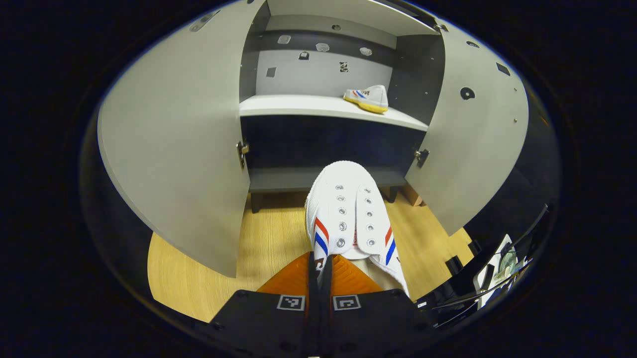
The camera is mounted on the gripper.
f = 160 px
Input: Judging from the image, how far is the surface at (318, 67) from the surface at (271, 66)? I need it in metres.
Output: about 0.159 metres
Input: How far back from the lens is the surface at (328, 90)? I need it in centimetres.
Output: about 49.9 centimetres
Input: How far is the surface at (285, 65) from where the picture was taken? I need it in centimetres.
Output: about 39.4 centimetres
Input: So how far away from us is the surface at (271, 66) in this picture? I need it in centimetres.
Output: about 38.9 centimetres
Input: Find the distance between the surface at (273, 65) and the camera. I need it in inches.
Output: about 15.2 inches
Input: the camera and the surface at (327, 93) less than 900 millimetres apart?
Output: yes
